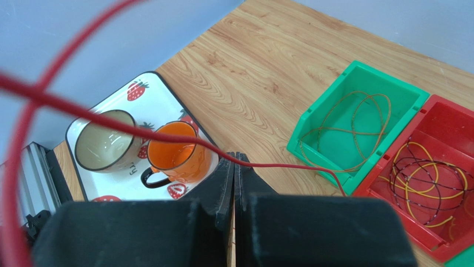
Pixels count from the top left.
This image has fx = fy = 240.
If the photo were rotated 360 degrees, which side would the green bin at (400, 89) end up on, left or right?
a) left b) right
b
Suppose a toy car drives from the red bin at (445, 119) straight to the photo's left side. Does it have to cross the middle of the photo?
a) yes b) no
a
